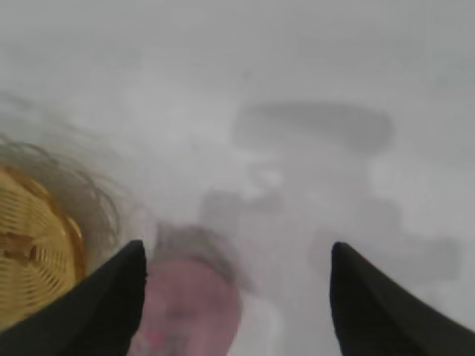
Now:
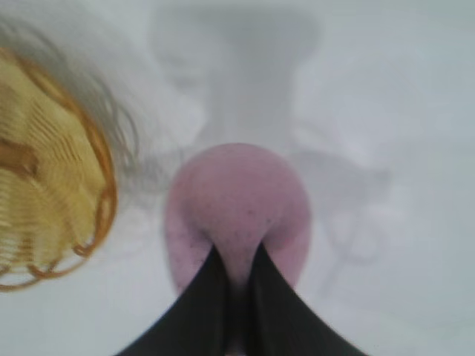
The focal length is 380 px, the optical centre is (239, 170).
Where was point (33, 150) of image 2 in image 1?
[32, 240]
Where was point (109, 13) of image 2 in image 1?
[84, 118]
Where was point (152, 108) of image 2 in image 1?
[126, 189]
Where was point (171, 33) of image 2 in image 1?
[133, 123]
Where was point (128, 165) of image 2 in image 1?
[112, 242]
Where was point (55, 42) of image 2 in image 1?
[47, 148]
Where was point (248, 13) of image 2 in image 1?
[192, 95]
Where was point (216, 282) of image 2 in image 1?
on the gripper
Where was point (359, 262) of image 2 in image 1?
hidden
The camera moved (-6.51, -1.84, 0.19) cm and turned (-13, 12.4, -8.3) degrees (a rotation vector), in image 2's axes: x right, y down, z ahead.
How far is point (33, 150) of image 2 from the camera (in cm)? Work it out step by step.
In image 1: (32, 240)
Lens distortion: small
Without the rotation = (32, 240) rotated by (13, -12.4, 8.3) degrees = (-92, 115)
Shift in x = -92 - 33 = -125 px
Pixels from centre = -92 - 239 = -331 px
Depth = (focal length * move right - pixels from centre * move ahead) / shift = (380 * (-6.51) - (-331) * 0.19) / (-125) = (-2473.8 - (-62.89)) / (-125) = -2410.91 / (-125) = 19.3 cm
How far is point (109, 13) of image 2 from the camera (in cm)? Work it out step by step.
In image 1: (84, 118)
Lens distortion: small
Without the rotation = (84, 118) rotated by (13, -12.4, 8.3) degrees = (-21, -21)
Shift in x = -21 - 109 = -130 px
Pixels from centre = -21 - 239 = -260 px
Depth = (focal length * move right - pixels from centre * move ahead) / shift = (380 * (-6.51) - (-260) * 0.19) / (-130) = (-2473.8 - (-49.4)) / (-130) = -2424.4 / (-130) = 18.6 cm
